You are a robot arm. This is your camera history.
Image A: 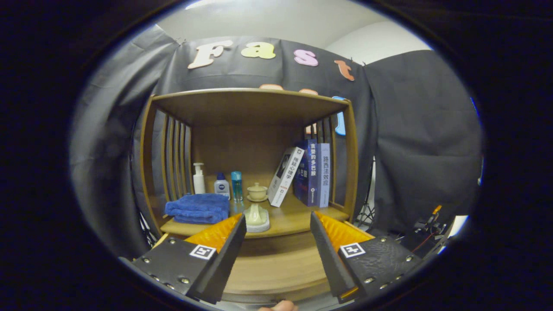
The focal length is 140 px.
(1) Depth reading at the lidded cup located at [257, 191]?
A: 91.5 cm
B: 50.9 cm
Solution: B
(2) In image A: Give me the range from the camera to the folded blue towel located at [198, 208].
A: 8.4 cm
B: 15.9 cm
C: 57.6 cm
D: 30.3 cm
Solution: D
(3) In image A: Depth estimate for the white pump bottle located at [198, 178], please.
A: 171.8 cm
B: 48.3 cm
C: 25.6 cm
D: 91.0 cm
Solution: B
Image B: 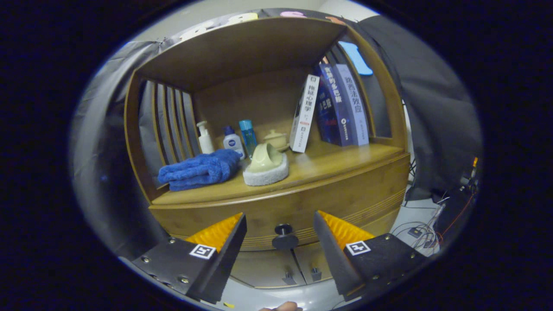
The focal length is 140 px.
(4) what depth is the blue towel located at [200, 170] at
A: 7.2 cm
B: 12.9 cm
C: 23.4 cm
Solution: C
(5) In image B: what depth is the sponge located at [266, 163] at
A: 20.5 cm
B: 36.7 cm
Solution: A
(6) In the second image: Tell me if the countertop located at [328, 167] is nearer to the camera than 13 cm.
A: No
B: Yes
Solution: A
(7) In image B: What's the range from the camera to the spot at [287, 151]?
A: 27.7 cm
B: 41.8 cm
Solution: B
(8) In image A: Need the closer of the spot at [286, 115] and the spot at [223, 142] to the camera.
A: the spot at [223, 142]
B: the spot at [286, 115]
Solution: B
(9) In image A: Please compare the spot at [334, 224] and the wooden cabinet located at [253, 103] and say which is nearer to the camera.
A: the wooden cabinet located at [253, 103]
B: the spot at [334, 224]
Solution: B
